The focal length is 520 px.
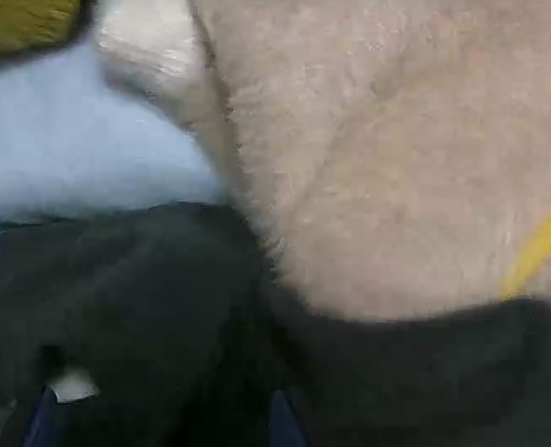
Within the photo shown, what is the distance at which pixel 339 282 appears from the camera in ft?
0.455

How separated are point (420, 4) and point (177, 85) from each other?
8.3 cm

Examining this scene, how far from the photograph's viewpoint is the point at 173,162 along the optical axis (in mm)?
167

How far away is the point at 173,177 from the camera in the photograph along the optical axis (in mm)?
167

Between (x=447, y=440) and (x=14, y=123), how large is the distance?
0.177m

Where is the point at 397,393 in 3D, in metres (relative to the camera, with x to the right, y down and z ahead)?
(0.035, 0.046, 0.136)

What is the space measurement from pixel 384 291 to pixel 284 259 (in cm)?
3.0

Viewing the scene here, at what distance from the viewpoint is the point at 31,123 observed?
16.6cm

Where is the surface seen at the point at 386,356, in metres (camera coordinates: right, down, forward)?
(0.032, 0.036, 0.137)

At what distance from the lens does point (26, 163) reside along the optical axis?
0.167 metres

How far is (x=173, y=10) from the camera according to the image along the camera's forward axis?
154mm

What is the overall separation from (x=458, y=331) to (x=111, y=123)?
12.7 centimetres

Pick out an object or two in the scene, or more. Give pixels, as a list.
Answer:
- beige fuzzy garment (441, 141)

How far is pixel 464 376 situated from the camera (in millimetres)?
134

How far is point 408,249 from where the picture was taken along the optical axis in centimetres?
13.4
